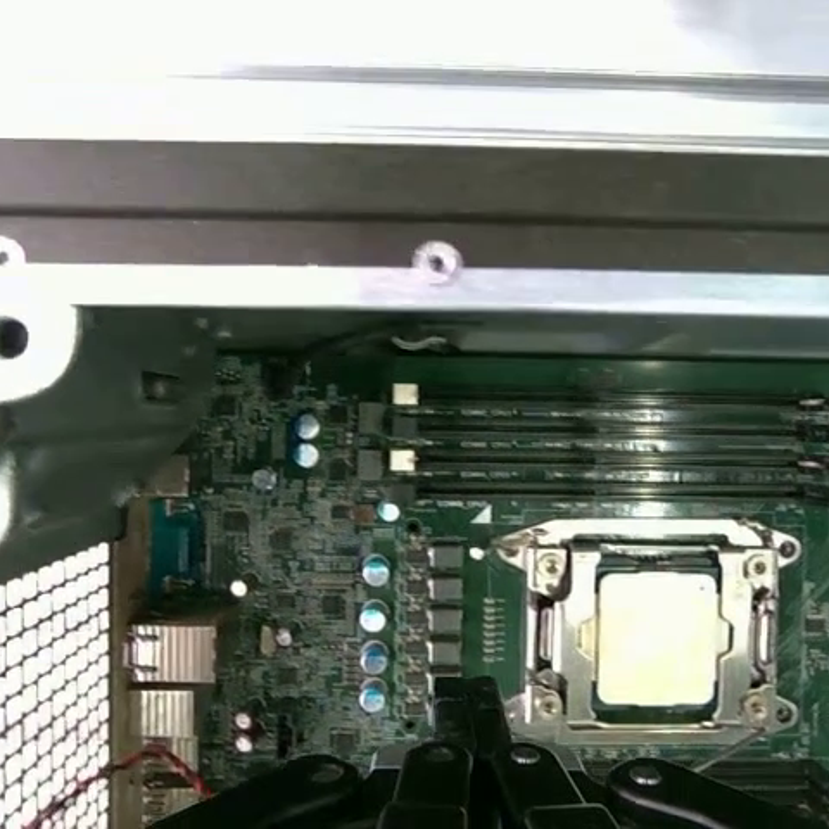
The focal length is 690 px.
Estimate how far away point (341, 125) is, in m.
0.247
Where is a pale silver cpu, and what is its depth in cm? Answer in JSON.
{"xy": [657, 634], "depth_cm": 22.1}
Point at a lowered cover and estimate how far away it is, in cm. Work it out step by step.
Pixel: (553, 627)
Opposite edges: (525, 633), (776, 633)
Span in pixels = 776 - 525 = 251 px
Physical span: about 8.3 cm
Depth = focal length * physical span / span in pixels = 690 * 8.3 / 251 = 22.8 cm
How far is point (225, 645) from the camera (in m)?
0.211
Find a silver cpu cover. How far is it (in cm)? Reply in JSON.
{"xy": [760, 627], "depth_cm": 22.4}
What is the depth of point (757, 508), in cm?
22.9
